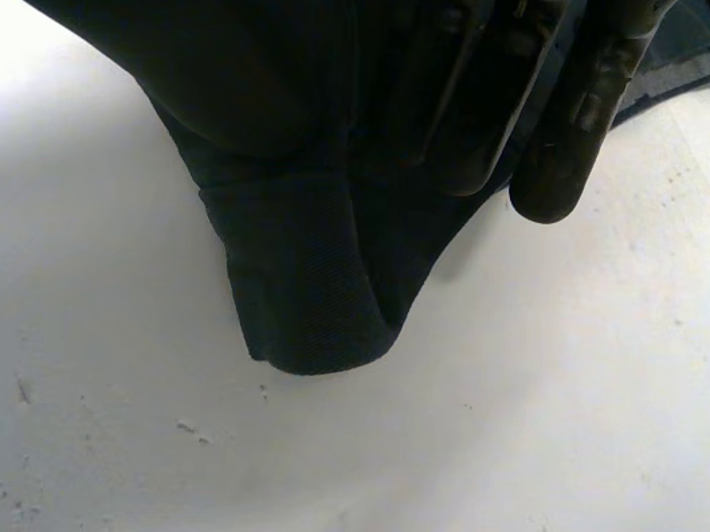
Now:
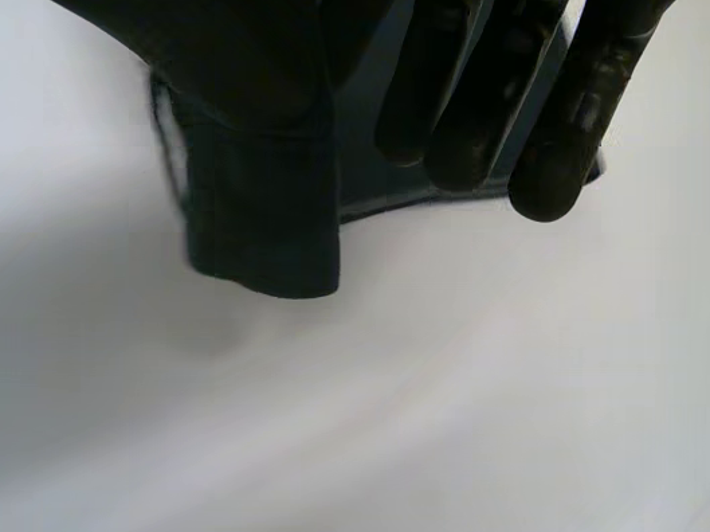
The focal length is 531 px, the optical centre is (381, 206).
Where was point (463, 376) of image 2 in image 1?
out of view
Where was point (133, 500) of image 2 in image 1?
out of view
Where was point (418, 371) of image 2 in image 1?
[675, 512]
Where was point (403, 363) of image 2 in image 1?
[651, 501]
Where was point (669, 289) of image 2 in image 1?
out of view
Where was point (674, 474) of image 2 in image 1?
out of view
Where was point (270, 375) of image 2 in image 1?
out of view
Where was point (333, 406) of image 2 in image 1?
out of view
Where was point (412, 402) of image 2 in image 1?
out of view
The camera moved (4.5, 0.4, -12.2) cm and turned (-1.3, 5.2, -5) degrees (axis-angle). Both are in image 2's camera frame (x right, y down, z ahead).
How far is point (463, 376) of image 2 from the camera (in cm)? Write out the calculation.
In image 1: out of view, so can't triangulate
Estimated depth ≈ 30.1 cm
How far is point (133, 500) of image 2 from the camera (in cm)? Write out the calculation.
In image 1: out of view, so can't triangulate
Estimated depth ≈ 21.8 cm
